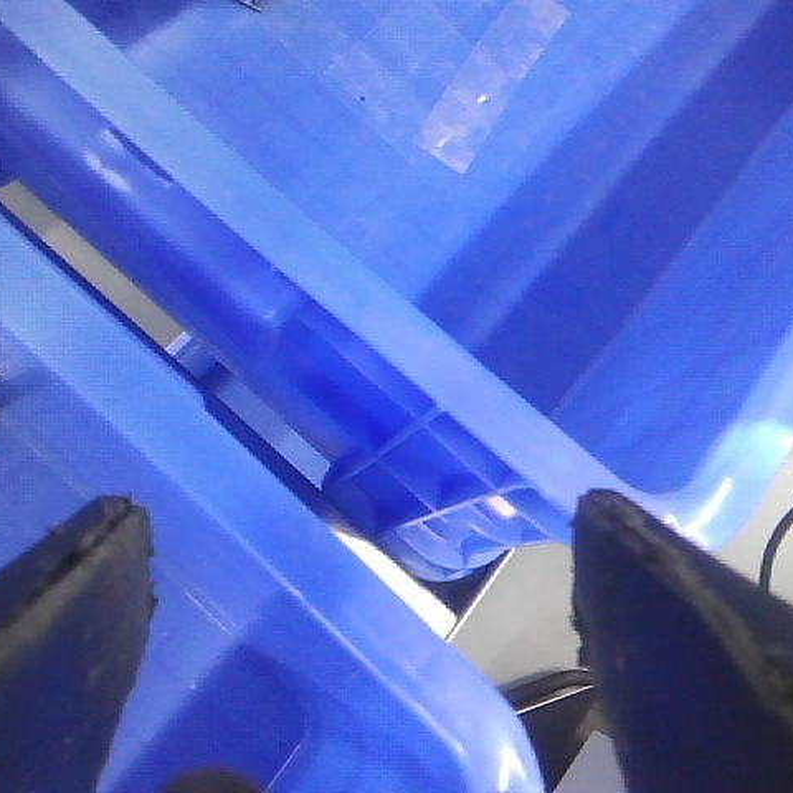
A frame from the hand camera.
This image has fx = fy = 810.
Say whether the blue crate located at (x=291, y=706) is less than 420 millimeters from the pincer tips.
yes
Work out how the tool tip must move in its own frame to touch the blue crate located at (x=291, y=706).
20 millimeters left; 144 millimeters down; 132 millimeters forward
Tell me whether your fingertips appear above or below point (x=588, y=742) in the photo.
above
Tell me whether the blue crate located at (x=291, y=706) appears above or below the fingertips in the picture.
below
